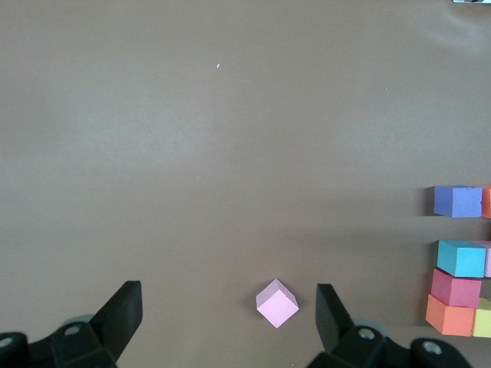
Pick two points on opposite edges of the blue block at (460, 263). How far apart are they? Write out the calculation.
Physical size: about 7.6 cm
Edge pixels: (460, 276), (462, 240)
Apparent size = sqrt((462 - 460)^2 + (276 - 240)^2) = 36 px
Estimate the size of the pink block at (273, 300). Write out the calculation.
Physical size: about 7.7 cm
Edge pixels: (263, 290), (289, 317)
Apparent size = sqrt((289 - 263)^2 + (317 - 290)^2) = 37 px
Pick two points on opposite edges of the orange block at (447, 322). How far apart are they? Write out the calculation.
Physical size: about 6.0 cm
Edge pixels: (444, 333), (453, 306)
Apparent size = sqrt((453 - 444)^2 + (333 - 306)^2) = 28 px
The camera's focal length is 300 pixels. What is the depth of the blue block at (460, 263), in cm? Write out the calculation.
Depth = focal length * physical size / apparent size = 300 * 7.6 / 36 = 63.3 cm
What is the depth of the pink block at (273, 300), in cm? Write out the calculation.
Depth = focal length * physical size / apparent size = 300 * 7.7 / 37 = 62.4 cm
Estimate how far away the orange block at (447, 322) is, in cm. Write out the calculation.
Depth = focal length * physical size / apparent size = 300 * 6.0 / 28 = 64.3 cm
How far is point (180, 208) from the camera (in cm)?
64.9
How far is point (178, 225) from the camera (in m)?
0.652
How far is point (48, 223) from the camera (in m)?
0.653
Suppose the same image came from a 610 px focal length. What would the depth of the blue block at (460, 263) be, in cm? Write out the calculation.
Depth = focal length * physical size / apparent size = 610 * 7.6 / 36 = 128.8 cm
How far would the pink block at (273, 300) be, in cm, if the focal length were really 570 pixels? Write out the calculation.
Depth = focal length * physical size / apparent size = 570 * 7.7 / 37 = 118.6 cm
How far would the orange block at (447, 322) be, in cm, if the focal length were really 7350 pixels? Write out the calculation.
Depth = focal length * physical size / apparent size = 7350 * 6.0 / 28 = 1575.0 cm
